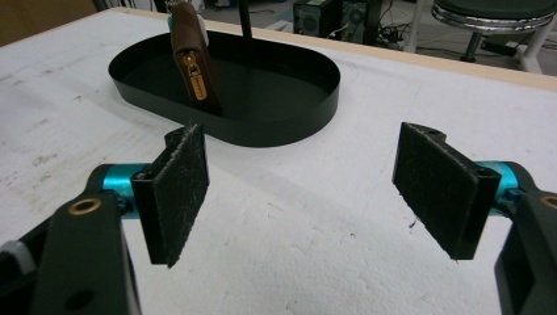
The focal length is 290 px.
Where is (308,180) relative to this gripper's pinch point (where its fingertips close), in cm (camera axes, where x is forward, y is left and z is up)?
(11.8, -1.5, -1.2)

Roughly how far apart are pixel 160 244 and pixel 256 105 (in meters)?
0.252

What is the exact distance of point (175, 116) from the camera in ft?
0.960

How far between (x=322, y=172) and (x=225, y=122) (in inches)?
3.76

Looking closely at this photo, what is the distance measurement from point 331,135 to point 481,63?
173.4 centimetres

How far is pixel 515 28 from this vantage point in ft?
2.499

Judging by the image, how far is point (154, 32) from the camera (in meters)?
0.508

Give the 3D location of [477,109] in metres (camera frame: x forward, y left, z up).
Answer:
(0.279, -0.196, 0.047)

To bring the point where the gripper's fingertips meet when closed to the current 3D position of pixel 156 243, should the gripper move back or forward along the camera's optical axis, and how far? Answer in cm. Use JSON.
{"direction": "back", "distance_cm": 3.9}

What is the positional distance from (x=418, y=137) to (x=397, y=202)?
128 millimetres

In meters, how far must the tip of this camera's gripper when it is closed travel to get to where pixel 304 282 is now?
0.092

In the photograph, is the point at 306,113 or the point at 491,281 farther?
the point at 306,113

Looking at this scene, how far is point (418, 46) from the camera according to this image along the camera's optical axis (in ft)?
5.787

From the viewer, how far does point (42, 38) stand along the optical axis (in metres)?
0.530

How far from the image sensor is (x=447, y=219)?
81 mm

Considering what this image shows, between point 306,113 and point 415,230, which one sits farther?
point 306,113

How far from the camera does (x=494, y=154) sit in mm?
235

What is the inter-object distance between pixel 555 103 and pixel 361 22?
145.0 centimetres

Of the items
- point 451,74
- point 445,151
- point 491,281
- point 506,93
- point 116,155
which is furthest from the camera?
point 451,74

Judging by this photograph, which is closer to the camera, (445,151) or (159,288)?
(445,151)

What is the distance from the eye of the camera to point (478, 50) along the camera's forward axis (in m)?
1.664

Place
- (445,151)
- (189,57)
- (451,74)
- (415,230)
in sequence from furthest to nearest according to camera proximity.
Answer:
(451,74), (189,57), (415,230), (445,151)

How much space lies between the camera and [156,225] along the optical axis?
0.072 meters

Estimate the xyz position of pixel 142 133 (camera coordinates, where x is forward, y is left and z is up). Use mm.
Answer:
(293, 140, 25)

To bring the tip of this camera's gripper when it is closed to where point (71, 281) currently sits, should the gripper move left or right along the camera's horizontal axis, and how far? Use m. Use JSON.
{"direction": "left", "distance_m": 0.044}

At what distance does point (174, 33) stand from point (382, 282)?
0.267 metres

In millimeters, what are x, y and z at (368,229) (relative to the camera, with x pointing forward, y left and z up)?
(195, -62, -49)
